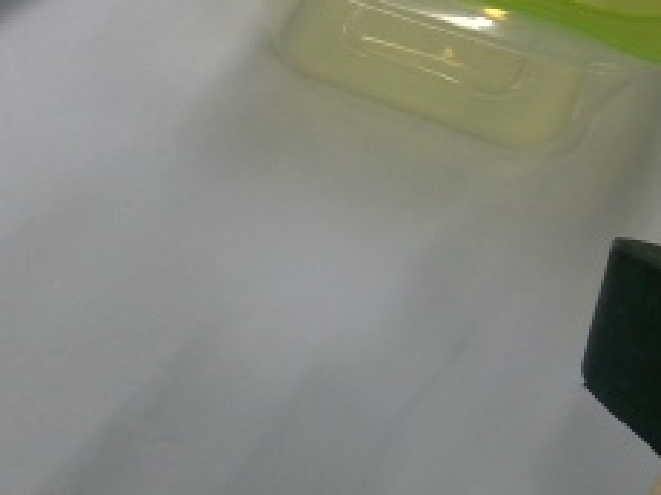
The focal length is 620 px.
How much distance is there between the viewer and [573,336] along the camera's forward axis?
0.15m

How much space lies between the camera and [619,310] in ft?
0.29

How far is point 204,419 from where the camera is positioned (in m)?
0.13

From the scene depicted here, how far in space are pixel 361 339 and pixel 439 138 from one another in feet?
0.20

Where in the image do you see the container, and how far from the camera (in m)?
(505, 15), 0.122 m

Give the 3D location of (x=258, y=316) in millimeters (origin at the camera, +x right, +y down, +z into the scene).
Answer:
(-17, 16, 140)

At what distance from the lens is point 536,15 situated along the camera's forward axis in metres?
0.12

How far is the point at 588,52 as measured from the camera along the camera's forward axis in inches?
4.81

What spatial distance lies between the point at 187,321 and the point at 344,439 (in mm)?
43

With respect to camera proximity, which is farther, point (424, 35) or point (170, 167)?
point (424, 35)

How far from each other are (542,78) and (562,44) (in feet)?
0.21

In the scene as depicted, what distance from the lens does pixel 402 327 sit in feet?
0.47

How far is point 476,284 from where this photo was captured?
0.494ft

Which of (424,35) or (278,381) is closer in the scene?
(278,381)

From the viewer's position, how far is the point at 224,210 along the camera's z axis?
15.3 centimetres

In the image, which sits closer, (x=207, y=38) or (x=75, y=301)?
(x=75, y=301)

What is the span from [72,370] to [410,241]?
0.277ft

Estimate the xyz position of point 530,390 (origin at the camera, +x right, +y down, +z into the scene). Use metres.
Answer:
(0.042, 0.031, 0.139)
